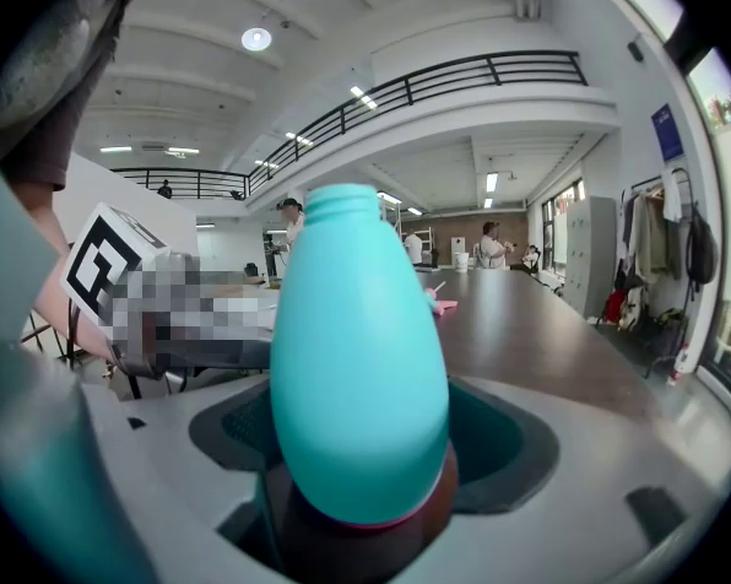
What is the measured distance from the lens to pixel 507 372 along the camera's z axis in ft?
0.508

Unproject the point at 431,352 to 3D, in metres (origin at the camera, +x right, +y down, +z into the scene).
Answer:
(0.020, 0.019, 0.053)

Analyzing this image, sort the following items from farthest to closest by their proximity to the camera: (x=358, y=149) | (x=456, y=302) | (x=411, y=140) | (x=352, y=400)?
(x=358, y=149) → (x=411, y=140) → (x=456, y=302) → (x=352, y=400)

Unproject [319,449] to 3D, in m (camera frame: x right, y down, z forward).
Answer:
(-0.014, 0.047, 0.045)

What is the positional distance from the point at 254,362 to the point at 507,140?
11.201ft

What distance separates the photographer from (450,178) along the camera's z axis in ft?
10.573

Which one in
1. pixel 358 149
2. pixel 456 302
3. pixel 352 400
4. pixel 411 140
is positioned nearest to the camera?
pixel 352 400

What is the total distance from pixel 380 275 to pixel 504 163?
13.333 ft

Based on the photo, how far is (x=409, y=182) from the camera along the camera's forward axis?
3.490 m

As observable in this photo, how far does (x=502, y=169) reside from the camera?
2.604 m

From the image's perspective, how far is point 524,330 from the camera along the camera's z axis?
224mm

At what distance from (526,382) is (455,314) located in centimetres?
19.0

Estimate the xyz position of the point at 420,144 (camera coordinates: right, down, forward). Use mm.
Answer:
(710, -1913, 1962)

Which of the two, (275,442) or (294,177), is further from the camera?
(294,177)

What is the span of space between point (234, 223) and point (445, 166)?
5292mm

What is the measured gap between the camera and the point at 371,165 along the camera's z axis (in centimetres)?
281.3

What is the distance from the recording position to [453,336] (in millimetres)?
244

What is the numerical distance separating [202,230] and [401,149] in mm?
4893

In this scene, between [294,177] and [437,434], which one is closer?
[437,434]

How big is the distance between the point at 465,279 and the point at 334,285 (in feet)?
2.248

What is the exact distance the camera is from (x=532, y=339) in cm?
19.9

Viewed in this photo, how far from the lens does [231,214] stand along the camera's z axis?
12.510 ft

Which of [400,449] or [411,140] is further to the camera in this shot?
[411,140]
